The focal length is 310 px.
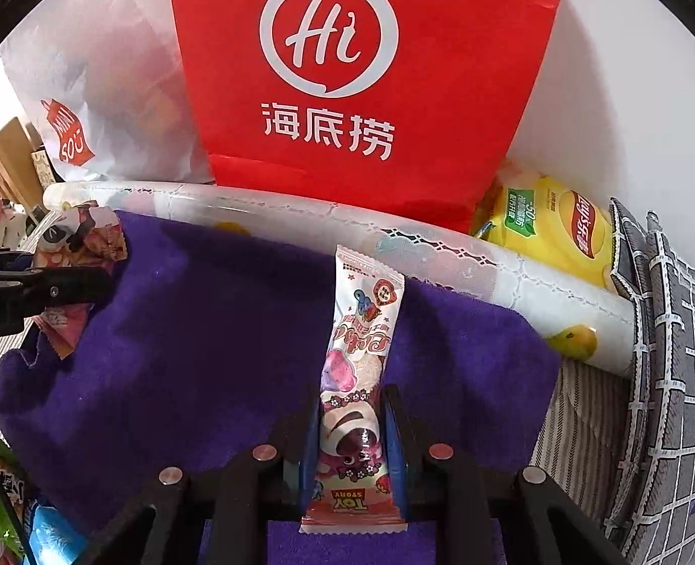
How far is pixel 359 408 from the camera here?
0.322 ft

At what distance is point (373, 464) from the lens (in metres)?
0.09

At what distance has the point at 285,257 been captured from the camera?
190mm

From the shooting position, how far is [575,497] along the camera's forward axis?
12.8cm

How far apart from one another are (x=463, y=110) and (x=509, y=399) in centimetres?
15.8

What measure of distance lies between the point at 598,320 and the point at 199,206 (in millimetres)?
291

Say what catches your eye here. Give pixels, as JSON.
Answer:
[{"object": "panda packet", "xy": [83, 242]}, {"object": "grey checked cushion", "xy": [683, 368]}]

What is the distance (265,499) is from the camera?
0.06 m

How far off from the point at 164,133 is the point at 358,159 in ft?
0.62

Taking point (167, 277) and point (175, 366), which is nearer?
point (175, 366)

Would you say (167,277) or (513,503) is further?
(167,277)

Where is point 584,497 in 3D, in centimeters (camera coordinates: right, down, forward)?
(16.6, 14.2, 12.6)

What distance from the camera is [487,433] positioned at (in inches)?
5.50

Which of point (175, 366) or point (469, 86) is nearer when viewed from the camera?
point (469, 86)

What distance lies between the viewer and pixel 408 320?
0.18 m

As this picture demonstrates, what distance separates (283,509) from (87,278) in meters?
0.15

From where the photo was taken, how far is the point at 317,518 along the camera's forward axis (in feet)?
0.27

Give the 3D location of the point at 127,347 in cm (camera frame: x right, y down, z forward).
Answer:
(-15.4, 4.1, 17.3)
